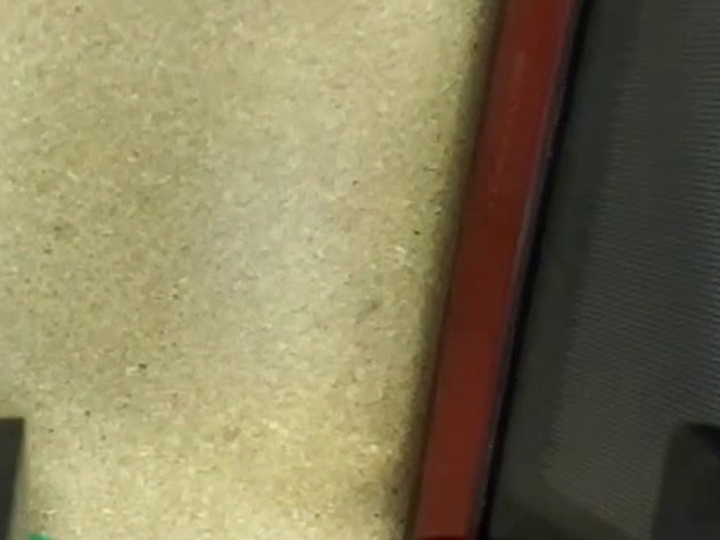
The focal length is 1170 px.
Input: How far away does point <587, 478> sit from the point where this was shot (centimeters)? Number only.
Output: 39.8
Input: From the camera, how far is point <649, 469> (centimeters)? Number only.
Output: 37.6
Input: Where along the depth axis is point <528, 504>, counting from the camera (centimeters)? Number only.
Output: 41.8
